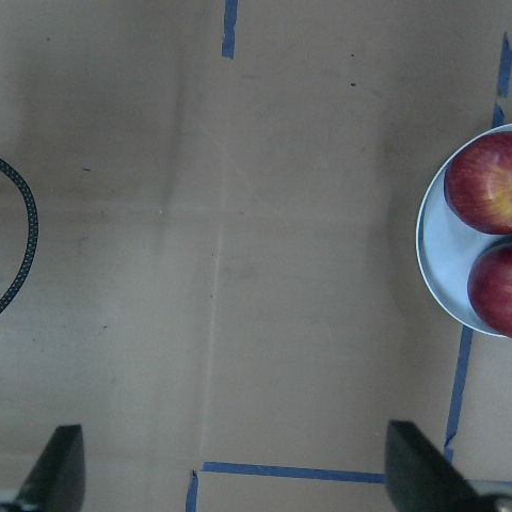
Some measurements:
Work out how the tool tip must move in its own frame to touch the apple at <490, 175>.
right: 20.2 centimeters, up: 9.6 centimeters, forward: 21.4 centimeters
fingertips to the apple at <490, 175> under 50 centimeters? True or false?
true
